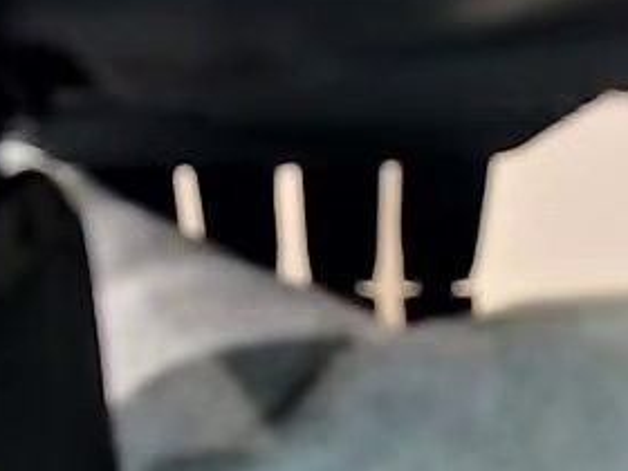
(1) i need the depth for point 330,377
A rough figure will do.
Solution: 10 cm
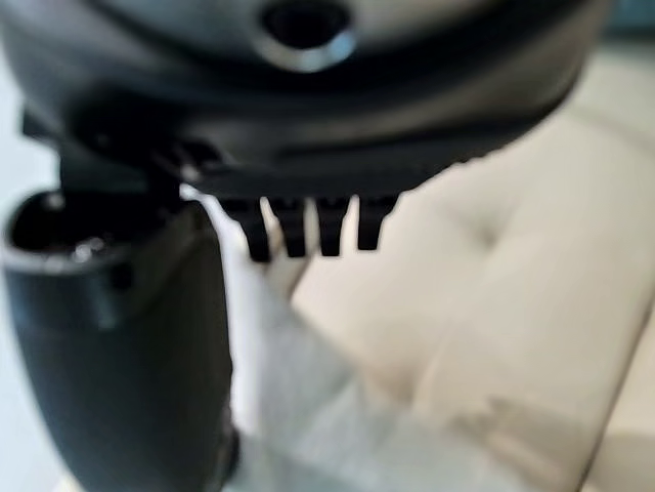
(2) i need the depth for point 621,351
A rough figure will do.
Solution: 32 cm
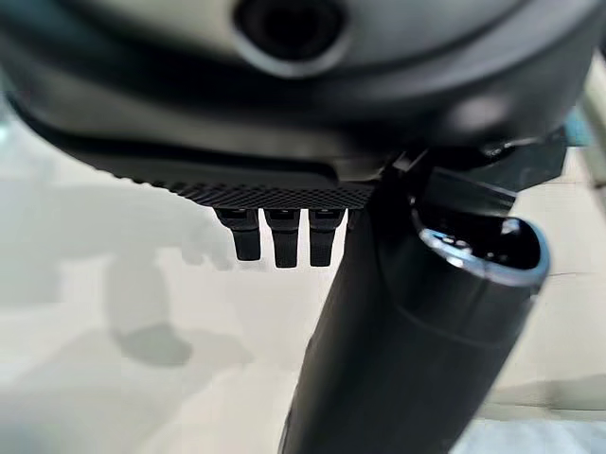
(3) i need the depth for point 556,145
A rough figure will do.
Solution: 6 cm
